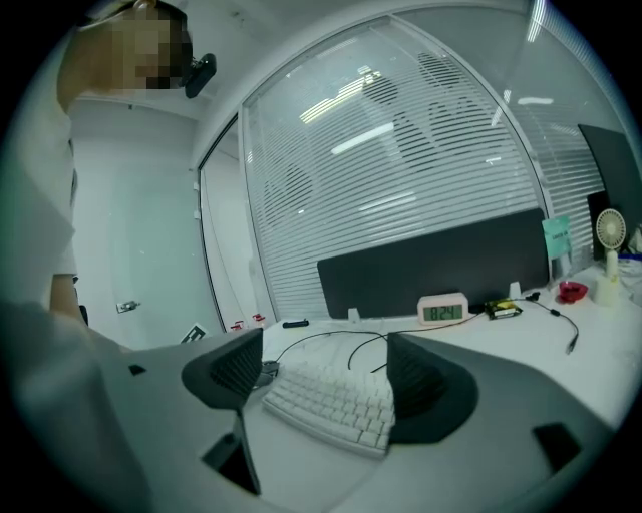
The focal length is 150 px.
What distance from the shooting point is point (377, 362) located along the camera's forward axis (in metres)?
0.286

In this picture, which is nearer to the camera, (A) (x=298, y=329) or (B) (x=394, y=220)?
(B) (x=394, y=220)

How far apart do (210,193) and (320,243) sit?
1940 mm

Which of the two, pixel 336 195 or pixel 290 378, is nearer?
pixel 290 378

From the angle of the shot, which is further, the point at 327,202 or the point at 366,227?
the point at 327,202

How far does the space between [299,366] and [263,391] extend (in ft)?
0.337

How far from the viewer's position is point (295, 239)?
2.216 ft

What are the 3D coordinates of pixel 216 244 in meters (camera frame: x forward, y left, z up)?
(1.606, 1.288, 0.144)

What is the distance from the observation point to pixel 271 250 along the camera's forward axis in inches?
29.82

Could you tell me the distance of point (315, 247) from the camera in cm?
62.8

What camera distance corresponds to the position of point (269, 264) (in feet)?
2.530

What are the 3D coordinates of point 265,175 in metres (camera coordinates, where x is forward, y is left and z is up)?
(0.748, 0.317, 0.450)

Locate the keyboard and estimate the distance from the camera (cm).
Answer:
[331, 395], 21.1 cm

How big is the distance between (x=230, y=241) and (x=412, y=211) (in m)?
1.994

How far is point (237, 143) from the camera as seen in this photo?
2.040 metres

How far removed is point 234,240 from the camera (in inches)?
71.55

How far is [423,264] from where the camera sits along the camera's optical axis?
0.387 meters

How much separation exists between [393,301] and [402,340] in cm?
42.3
